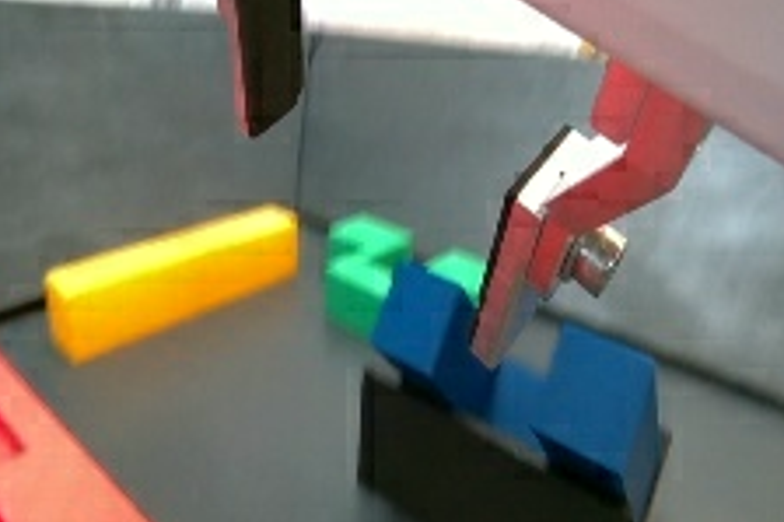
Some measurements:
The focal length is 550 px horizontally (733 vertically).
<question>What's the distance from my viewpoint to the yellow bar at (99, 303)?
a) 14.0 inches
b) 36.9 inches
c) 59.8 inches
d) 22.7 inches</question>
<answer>a)</answer>
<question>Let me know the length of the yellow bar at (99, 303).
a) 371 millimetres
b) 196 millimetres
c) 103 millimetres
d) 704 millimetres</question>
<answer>b)</answer>
